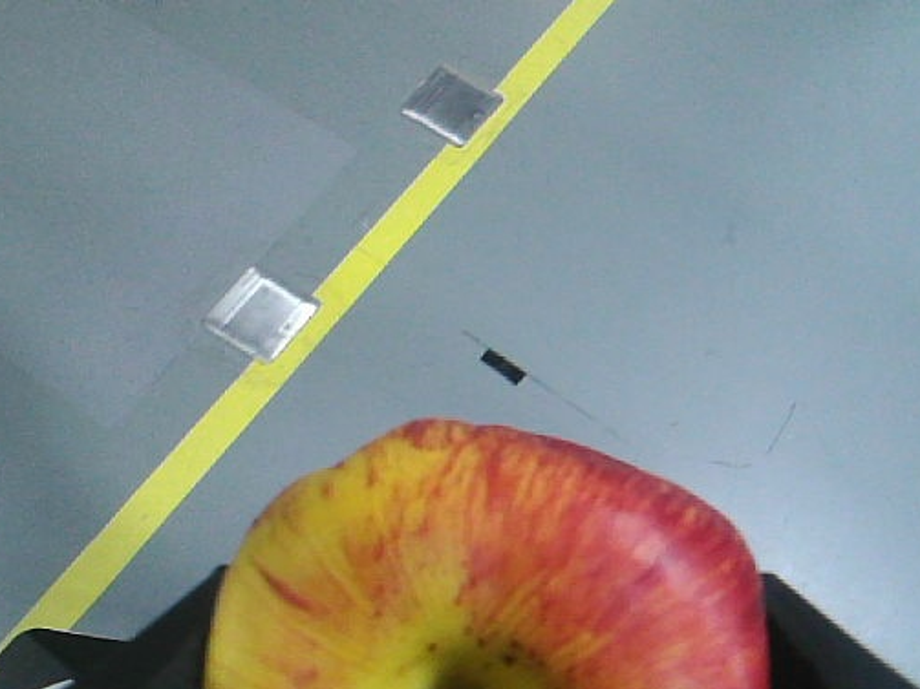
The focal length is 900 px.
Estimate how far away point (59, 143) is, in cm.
135.2
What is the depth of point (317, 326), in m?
1.23
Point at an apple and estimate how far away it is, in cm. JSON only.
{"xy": [489, 644], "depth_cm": 9.7}
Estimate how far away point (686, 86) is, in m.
1.41
